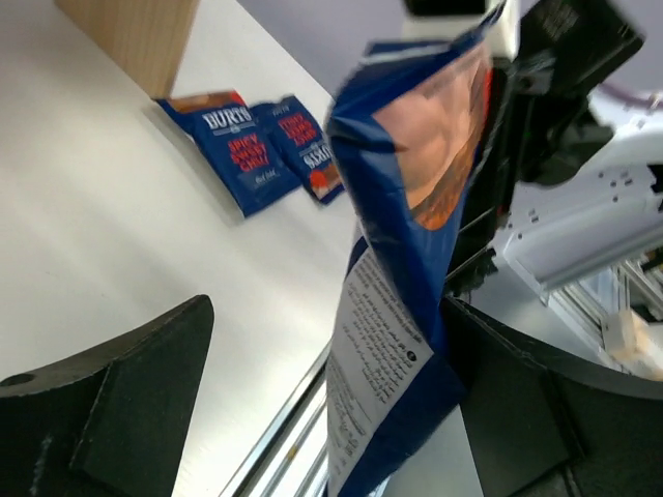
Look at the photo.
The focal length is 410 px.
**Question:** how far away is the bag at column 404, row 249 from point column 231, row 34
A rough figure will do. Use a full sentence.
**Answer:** The real-world distance between point column 231, row 34 and the bag at column 404, row 249 is approximately 0.74 meters.

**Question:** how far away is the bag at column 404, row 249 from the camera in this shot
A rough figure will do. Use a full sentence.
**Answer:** The camera is separated from the bag at column 404, row 249 by 0.09 meters.

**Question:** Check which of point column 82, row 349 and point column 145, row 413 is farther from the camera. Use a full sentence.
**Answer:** Of point column 82, row 349 and point column 145, row 413, the more distant from the viewpoint is point column 82, row 349.

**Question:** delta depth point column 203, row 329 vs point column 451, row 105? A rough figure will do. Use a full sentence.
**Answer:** The depth offset of point column 203, row 329 relative to point column 451, row 105 is 0.05 meters.

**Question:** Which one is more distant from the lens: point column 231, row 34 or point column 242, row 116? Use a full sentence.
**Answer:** Between point column 231, row 34 and point column 242, row 116, the greater distance from the camera belongs to point column 231, row 34.

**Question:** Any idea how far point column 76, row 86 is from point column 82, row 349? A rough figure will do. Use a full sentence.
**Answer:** As the crow flies, point column 76, row 86 to point column 82, row 349 is 0.33 meters.

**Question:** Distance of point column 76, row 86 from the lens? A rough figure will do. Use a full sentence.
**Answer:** Point column 76, row 86 is at a depth of 0.49 meters.

